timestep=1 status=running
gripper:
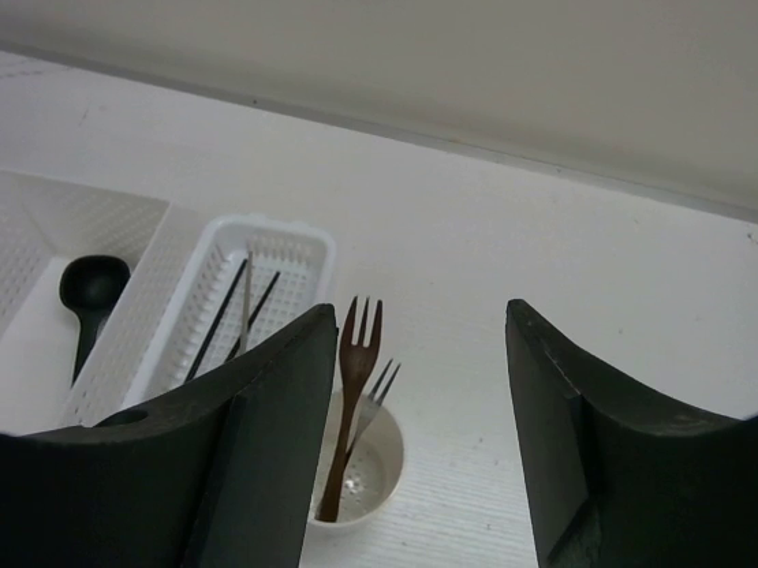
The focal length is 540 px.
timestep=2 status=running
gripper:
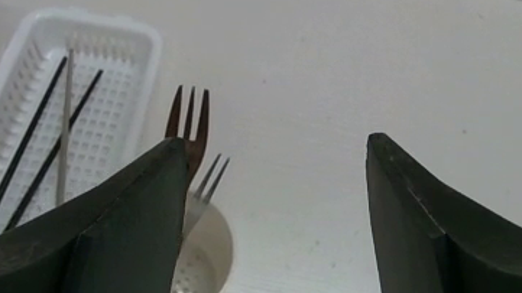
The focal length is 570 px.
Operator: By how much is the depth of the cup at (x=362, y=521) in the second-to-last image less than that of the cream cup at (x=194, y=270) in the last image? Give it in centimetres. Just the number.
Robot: 8.4
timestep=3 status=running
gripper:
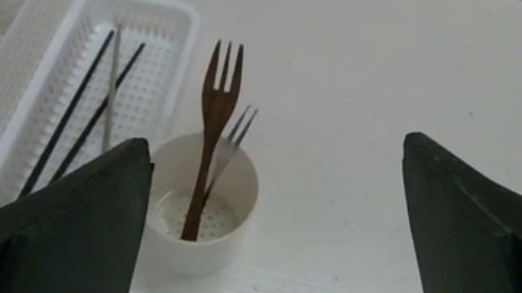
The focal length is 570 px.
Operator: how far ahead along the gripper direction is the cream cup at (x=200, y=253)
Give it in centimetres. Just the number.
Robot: 5.7
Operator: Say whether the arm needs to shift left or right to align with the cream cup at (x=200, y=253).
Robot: left
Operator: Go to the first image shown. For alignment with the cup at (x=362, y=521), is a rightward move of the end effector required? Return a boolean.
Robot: false
